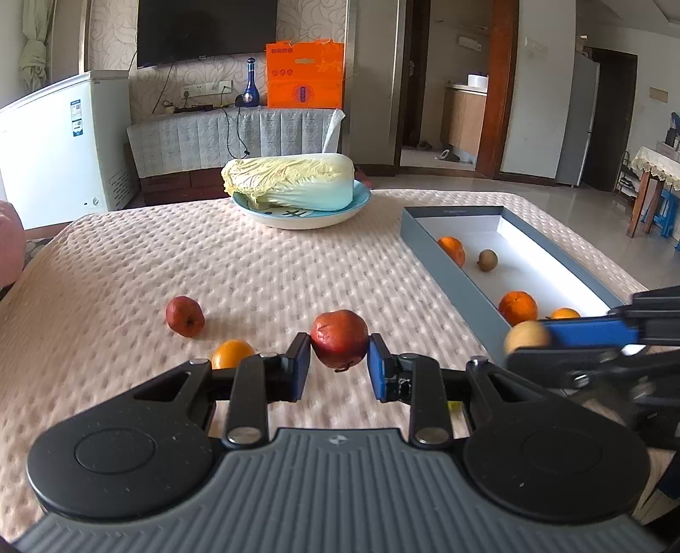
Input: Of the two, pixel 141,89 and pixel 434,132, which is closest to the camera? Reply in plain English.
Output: Of pixel 434,132 and pixel 141,89, the one nearer the lens is pixel 141,89.
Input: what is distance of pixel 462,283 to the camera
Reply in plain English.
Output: From the lens, pixel 462,283 is about 0.28 m away.
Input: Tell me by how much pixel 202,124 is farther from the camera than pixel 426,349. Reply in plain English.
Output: In this image, pixel 202,124 is behind pixel 426,349 by roughly 1.21 m.
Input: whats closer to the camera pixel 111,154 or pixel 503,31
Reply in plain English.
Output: Between pixel 111,154 and pixel 503,31, the one more in the foreground is pixel 111,154.
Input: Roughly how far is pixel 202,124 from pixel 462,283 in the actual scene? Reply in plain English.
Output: The Euclidean distance from pixel 202,124 to pixel 462,283 measures 1.65 m.
